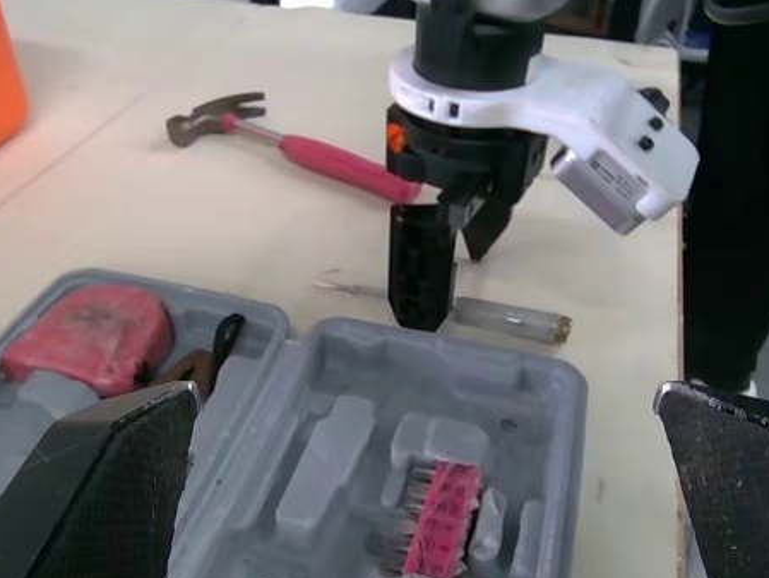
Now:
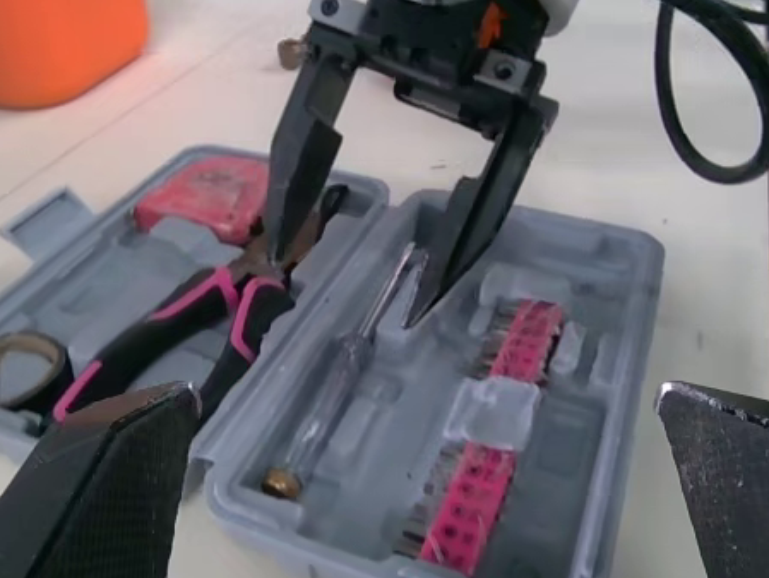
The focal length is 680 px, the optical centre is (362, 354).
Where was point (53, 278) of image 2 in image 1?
out of view
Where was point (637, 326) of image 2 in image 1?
[561, 489]
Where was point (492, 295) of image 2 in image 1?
[404, 455]
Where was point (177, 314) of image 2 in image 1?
hidden
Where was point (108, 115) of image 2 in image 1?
out of view
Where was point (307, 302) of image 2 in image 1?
[198, 487]
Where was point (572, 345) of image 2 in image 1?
[493, 522]
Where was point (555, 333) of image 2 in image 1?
[474, 507]
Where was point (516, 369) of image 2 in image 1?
[432, 561]
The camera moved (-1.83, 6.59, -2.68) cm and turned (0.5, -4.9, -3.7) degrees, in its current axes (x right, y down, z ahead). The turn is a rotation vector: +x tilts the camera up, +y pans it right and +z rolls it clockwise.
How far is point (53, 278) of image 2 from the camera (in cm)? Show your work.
Same point in image 1: out of view, so can't triangulate
Estimated depth: about 29.3 cm
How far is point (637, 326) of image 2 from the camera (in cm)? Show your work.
Same point in image 1: (561, 489)
Lens distortion: small
With the camera's turn undone = (561, 489) rotated by (-0.5, 4.9, 3.7) degrees = (617, 514)
Shift in y = 514 - 326 = 188 px
Pixels from centre = 514 - 354 = 160 px
Depth = (focal length * move down - pixels from centre * move ahead) / shift = (680 * 6.59 - 160 * (-2.68)) / 188 = (4481.2 - (-428.8)) / 188 = 4910 / 188 = 26.1 cm
